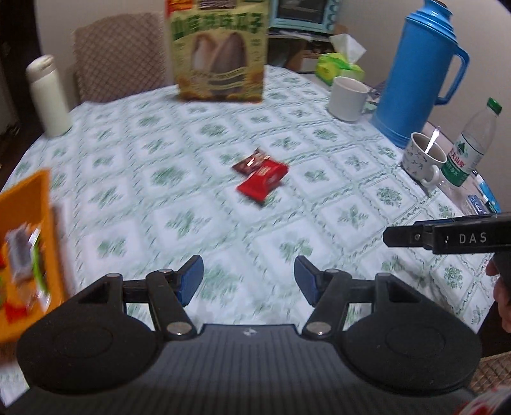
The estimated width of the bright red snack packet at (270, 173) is 3 cm.
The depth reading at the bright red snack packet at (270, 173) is 31 cm.
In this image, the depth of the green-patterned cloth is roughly 32 cm.
